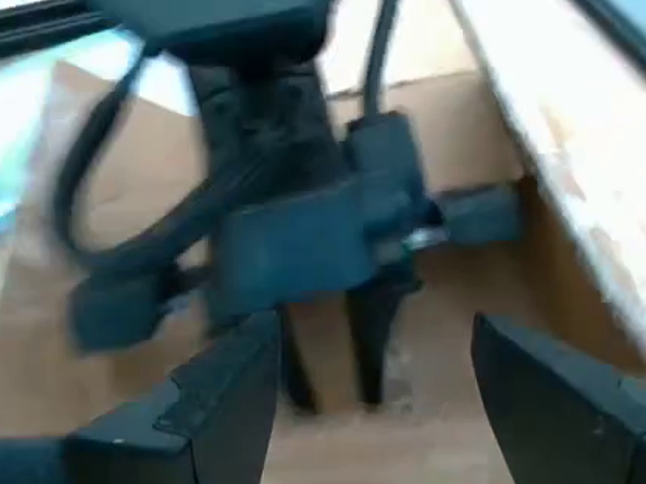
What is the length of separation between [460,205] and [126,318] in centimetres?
13.6

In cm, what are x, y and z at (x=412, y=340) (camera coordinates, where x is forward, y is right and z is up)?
(36.2, 6.4, -7.1)

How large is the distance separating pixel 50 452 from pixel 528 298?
37.9 cm

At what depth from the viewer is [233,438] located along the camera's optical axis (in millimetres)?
72

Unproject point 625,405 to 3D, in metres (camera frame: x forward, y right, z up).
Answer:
(0.064, 0.039, -0.021)

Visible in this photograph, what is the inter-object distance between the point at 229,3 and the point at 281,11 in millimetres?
14

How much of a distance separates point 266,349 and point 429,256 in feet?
1.062

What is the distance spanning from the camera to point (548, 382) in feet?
0.248

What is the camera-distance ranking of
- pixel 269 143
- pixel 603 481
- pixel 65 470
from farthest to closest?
1. pixel 269 143
2. pixel 603 481
3. pixel 65 470

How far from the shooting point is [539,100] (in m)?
0.493

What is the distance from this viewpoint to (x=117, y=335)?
197 mm

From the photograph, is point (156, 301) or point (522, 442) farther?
point (156, 301)

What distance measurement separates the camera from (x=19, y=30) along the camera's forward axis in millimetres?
638

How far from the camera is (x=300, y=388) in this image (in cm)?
22.4

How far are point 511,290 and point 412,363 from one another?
9.6cm

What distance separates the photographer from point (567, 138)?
461 mm

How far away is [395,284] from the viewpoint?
0.655 ft

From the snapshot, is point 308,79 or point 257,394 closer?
point 257,394

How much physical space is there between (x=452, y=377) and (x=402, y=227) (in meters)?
0.190

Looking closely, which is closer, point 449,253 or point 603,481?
point 603,481

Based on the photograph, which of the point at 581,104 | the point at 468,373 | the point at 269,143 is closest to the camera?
the point at 269,143

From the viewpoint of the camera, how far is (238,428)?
7.4 cm

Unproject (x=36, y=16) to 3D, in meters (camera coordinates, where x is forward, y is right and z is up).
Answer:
(0.648, -0.362, 0.286)
